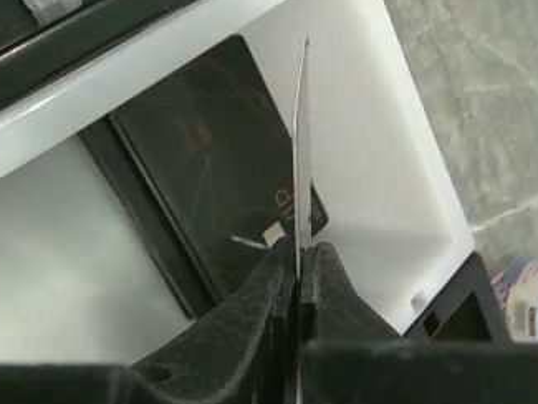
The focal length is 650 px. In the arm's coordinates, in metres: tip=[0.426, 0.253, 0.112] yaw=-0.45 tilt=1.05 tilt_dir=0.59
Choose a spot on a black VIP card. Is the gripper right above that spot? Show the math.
Black VIP card: at (206, 134)
Spot straight below the gripper: (132, 213)
Error right in the image ≈ 0.024 m
Error up in the image ≈ 0.027 m
Image right, in the arm's axes = (cos(yaw), sin(yaw)) = (cos(-0.45), sin(-0.45)) = (0.900, -0.435)
Image up, in the arm's axes = (-sin(yaw), cos(yaw)) = (0.435, 0.900)
Move = error right * image right + error up * image up = 0.024 * (0.900, -0.435) + 0.027 * (0.435, 0.900) = (0.033, 0.014) m
New position = tip + move = (0.426, 0.253) + (0.033, 0.014) = (0.459, 0.267) m
Length of the move = sqrt(0.033^2 + 0.014^2) = 0.036 m
Lined up (within 0.02 m)? 0.036 >= 0.02, so no
